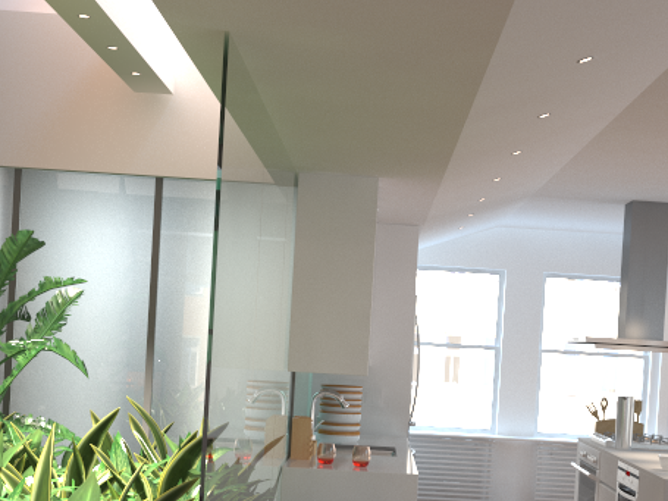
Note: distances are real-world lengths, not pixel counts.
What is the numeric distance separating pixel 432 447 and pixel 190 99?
5257 millimetres

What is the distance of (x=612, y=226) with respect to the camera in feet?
35.5

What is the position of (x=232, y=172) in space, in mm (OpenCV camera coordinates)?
(-289, -221, 3823)

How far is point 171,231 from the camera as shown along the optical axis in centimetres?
718

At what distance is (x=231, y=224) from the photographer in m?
3.84

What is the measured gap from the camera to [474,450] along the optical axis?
37.4 ft

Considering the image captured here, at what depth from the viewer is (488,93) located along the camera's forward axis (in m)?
4.25

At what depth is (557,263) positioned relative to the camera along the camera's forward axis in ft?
37.8

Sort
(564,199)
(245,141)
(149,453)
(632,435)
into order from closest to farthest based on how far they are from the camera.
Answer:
(245,141) → (149,453) → (632,435) → (564,199)

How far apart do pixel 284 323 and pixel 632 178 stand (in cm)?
272

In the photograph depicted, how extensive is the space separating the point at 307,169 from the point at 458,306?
216 inches

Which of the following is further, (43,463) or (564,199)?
(564,199)

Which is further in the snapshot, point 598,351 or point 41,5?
point 598,351

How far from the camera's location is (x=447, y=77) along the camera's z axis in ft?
13.1

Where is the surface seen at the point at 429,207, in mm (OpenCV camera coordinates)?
(570, -251, 7780)

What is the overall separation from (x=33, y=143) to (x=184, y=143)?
80 centimetres

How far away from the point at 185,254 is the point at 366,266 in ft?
3.91

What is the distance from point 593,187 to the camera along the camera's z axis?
27.4ft

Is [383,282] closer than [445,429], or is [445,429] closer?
[383,282]

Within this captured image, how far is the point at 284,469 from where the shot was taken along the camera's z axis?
252 inches

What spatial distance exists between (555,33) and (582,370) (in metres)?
8.30

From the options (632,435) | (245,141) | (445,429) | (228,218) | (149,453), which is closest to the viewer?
(228,218)

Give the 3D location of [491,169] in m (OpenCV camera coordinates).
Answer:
(0.79, -0.41, 6.59)
